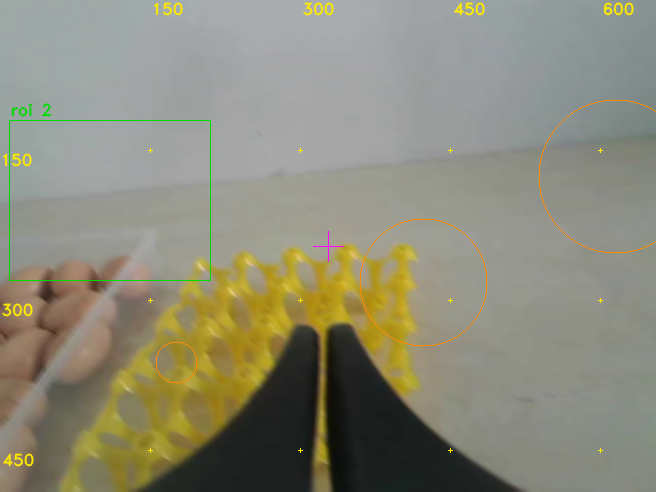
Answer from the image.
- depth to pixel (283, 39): 63 cm.
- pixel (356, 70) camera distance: 64 cm.
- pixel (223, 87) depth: 67 cm.
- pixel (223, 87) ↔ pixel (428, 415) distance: 50 cm.
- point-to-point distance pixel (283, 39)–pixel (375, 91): 13 cm.
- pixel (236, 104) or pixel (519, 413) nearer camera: Pixel (519, 413).
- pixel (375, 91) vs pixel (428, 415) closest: Pixel (428, 415).
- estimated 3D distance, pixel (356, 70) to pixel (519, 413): 45 cm.
